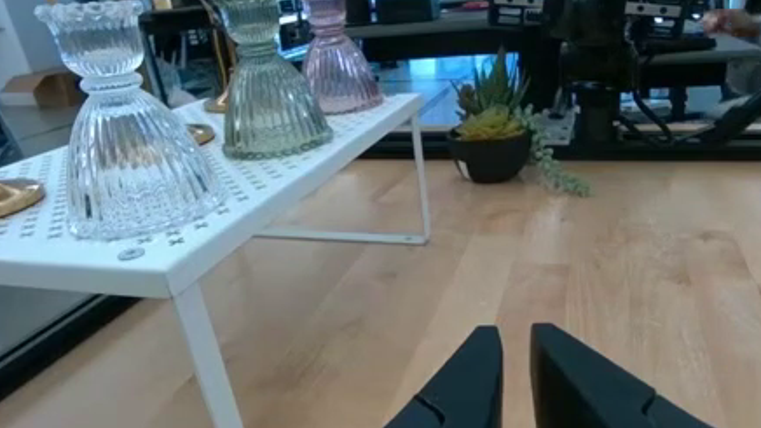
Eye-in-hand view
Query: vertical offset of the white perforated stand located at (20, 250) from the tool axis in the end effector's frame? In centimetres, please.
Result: 2.7 cm down
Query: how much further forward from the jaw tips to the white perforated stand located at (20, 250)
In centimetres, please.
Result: about 12.2 cm
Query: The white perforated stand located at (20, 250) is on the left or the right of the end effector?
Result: left
